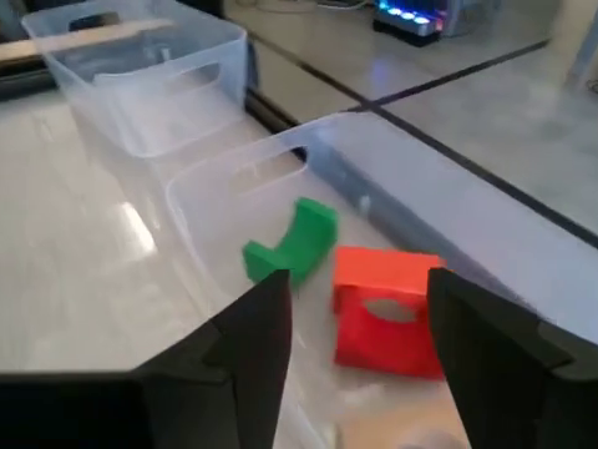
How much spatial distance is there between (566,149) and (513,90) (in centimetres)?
60.7

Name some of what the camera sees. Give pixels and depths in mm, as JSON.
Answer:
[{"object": "green block", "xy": [293, 243], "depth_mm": 260}, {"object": "red block", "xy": [383, 327], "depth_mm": 206}]

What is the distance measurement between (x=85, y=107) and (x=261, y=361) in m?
0.407

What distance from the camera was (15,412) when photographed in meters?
0.036

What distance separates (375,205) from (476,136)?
6.134ft

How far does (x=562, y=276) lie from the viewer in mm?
202

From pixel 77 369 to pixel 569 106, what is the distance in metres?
2.631

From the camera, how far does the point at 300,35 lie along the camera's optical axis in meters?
2.895

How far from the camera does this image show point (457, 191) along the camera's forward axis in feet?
0.771

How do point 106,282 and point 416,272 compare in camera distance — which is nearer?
point 416,272

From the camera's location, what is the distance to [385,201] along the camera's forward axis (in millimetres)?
291

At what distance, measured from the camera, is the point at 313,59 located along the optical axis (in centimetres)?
258.5

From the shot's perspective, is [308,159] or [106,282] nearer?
[106,282]

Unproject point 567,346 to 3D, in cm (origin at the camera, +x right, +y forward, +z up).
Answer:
(4.3, 6.3, -2.0)

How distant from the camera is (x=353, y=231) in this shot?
29.3 cm

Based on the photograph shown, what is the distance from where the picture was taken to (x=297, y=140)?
24.9 centimetres

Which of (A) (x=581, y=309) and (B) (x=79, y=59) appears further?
(B) (x=79, y=59)

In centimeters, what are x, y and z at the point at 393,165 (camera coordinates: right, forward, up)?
(6.2, 26.0, 3.9)
